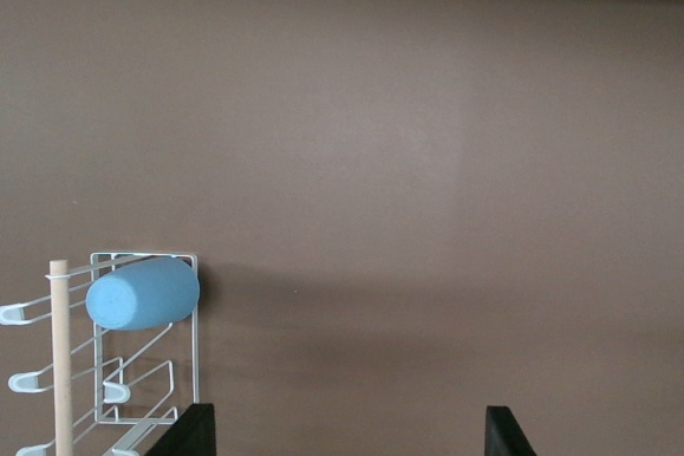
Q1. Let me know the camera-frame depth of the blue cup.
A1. 0.464m

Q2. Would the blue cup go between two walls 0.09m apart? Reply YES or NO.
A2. YES

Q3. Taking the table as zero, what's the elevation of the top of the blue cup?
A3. 0.154m

